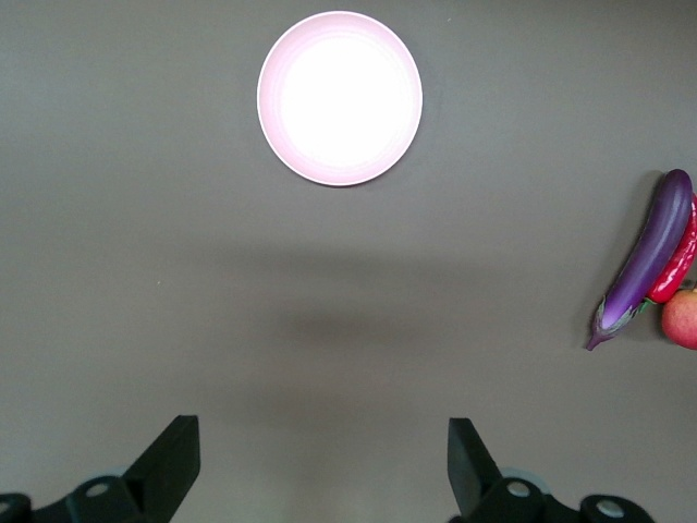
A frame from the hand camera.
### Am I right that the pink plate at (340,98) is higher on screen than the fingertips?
yes

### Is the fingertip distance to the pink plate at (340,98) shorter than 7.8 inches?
no

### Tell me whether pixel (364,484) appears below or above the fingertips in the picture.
below

